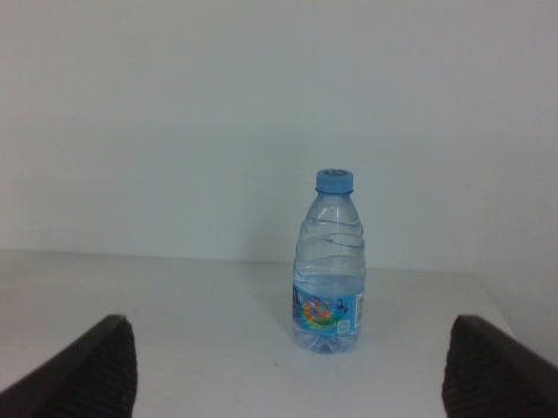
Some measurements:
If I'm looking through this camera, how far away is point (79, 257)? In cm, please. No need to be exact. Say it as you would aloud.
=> Sixty-seven centimetres
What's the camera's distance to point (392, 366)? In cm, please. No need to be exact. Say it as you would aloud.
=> Forty-eight centimetres
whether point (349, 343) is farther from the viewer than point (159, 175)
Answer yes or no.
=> No
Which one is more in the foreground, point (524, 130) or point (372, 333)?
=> Point (372, 333)
